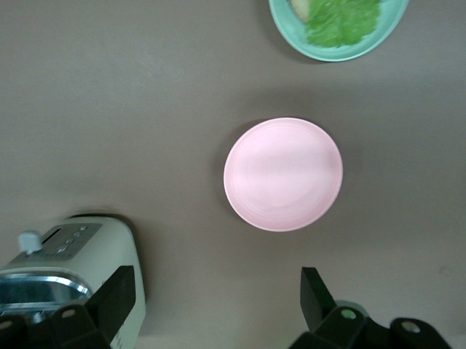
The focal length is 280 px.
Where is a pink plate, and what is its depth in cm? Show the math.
Position in the image: (284, 172)
Edges: (224, 174), (342, 174)
Size in the image = 342 - 224 = 118 px
Actual size ≈ 19.8 cm
Distance = focal length * actual size / size in the image = 280 * 19.8 / 118 = 47.0 cm
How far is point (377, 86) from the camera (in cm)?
45.6
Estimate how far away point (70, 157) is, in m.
0.479
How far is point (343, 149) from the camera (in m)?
0.488
